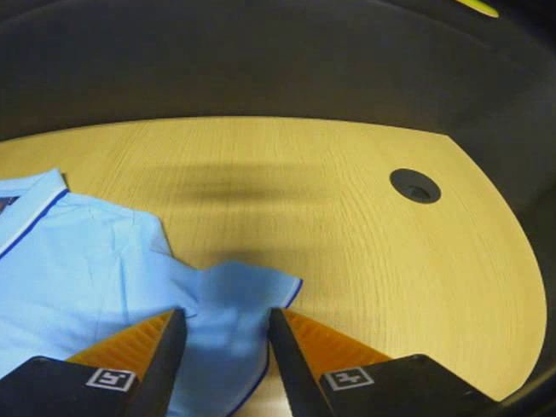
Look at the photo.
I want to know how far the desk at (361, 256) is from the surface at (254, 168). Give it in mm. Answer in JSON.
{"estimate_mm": 127}
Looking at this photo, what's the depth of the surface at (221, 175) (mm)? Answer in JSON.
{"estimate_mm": 222}
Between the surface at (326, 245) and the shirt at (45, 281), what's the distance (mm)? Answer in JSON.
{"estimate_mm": 213}
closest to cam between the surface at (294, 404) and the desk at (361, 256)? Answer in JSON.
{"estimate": "surface at (294, 404)"}
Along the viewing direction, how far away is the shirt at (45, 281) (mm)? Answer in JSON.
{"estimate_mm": 119}
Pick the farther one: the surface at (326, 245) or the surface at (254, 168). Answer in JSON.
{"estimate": "surface at (254, 168)"}
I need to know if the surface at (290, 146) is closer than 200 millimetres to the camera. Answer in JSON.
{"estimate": false}
